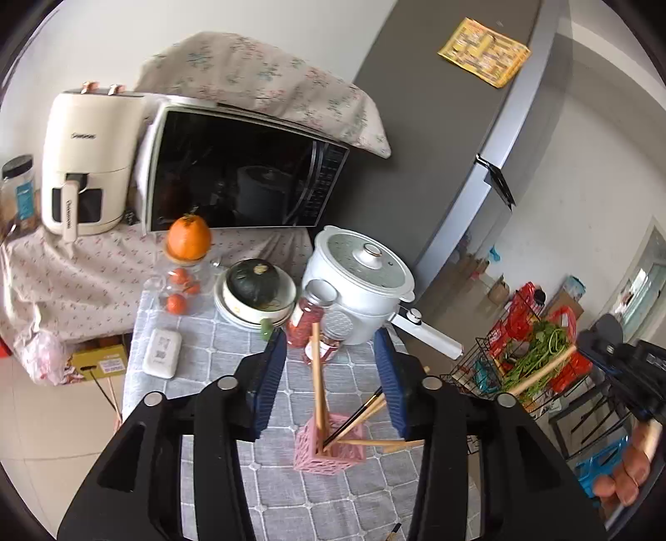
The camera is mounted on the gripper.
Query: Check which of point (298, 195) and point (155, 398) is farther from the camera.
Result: point (298, 195)
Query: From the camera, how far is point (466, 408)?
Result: 6.8 cm
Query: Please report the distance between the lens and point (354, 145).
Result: 54.6 cm
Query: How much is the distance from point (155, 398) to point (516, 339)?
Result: 70.8 cm
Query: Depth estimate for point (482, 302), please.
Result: 207.0 cm
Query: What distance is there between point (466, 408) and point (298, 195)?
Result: 58.6 cm
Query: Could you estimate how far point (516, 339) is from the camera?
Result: 51.4 cm
